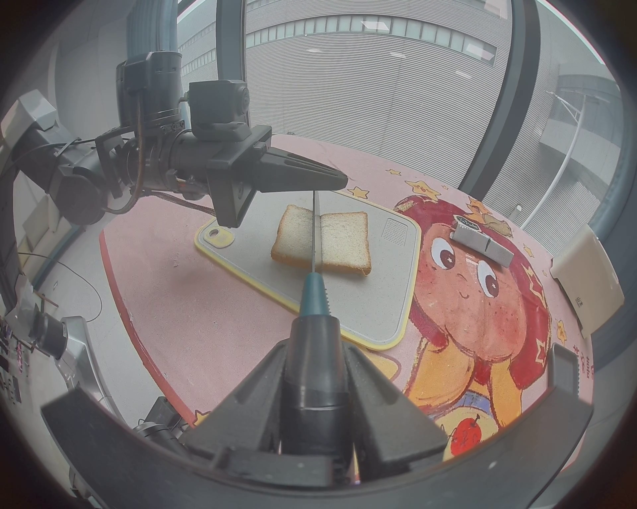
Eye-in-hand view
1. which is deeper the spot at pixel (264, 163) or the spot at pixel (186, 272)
The spot at pixel (186, 272) is further away.
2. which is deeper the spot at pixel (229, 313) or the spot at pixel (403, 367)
The spot at pixel (229, 313) is further away.
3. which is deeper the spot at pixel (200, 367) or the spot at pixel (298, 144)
The spot at pixel (298, 144) is further away.
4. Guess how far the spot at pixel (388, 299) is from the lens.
It's 15.6 cm away.
